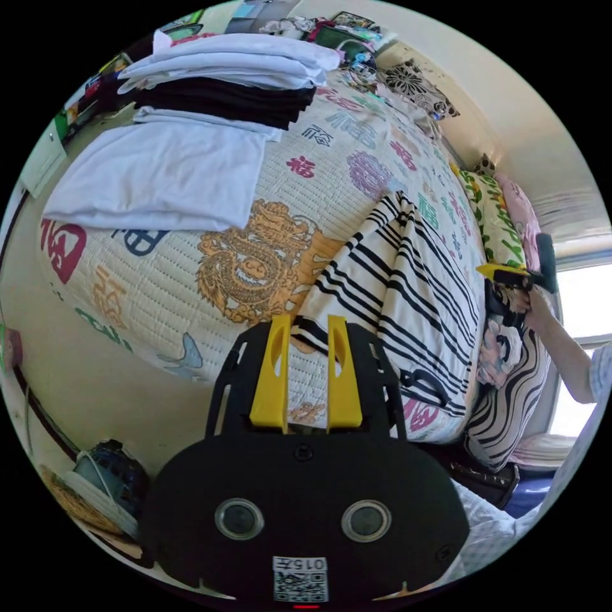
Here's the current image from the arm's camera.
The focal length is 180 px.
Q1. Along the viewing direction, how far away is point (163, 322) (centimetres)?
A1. 14.3 cm.

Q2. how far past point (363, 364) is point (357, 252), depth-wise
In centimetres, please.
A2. 17.0 cm.

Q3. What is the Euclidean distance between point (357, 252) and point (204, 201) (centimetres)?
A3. 21.2 cm.

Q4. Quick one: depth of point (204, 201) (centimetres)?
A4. 14.6 cm.

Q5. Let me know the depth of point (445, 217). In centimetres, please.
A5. 44.2 cm.

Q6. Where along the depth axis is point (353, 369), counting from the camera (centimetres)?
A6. 8.0 cm.

